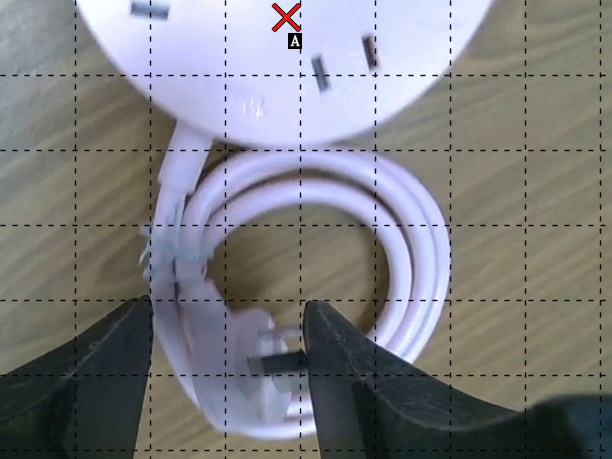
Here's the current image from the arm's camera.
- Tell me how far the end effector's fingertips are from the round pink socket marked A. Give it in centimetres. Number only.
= 7.8
